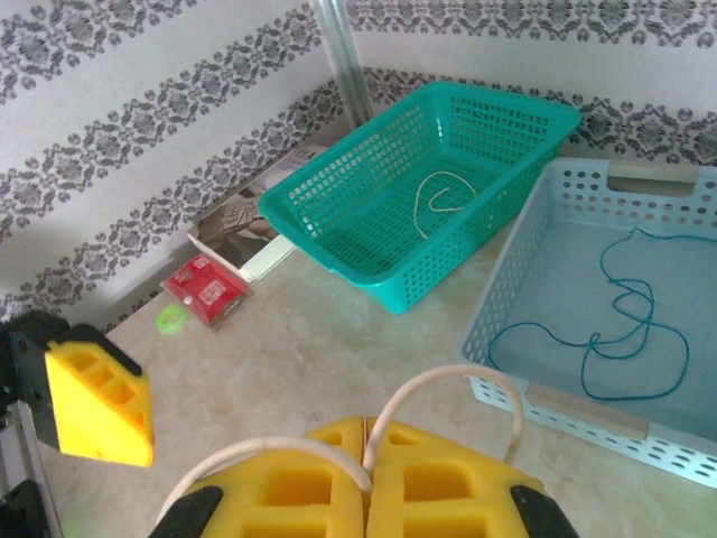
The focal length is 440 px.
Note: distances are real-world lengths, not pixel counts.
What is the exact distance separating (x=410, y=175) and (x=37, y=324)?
1.886 feet

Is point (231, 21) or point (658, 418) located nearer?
point (658, 418)

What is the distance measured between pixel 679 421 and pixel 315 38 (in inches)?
29.36

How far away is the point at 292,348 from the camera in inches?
21.02

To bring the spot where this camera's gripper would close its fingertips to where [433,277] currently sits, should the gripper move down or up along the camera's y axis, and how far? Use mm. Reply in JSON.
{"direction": "up", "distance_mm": 31}

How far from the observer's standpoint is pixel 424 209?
63.4 centimetres

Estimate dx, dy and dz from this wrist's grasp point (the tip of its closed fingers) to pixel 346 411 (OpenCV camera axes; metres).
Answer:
(-0.013, 0.108, 0.363)

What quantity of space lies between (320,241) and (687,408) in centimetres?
46.0

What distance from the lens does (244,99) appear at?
2.366 feet

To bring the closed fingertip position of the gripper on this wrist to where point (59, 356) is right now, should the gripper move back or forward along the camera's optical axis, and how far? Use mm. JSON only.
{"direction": "forward", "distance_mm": 95}

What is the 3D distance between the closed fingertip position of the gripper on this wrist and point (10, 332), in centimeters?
18.3

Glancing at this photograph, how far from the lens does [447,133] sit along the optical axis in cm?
69.6

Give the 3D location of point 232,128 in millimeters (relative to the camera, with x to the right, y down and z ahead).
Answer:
(-210, -241, 729)

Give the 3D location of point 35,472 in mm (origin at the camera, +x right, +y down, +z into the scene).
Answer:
(-381, 234, 514)

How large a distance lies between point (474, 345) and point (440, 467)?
1.120ft

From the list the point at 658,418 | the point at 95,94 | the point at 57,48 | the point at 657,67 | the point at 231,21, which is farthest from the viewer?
the point at 231,21

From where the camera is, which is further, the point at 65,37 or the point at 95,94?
the point at 95,94

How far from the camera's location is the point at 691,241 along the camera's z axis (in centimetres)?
47.0

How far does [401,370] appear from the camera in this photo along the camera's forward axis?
1.544 feet

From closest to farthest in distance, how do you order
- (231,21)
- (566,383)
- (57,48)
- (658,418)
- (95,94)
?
(658,418) < (566,383) < (57,48) < (95,94) < (231,21)

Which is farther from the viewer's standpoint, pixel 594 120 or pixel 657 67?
pixel 594 120

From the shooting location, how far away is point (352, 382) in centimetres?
47.7

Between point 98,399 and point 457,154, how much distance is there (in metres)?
0.62

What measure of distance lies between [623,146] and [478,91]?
20.1 centimetres

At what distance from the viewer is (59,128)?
22.52 inches

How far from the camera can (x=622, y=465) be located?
0.35 metres

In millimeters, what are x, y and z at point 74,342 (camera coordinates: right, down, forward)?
(-129, 31, 197)
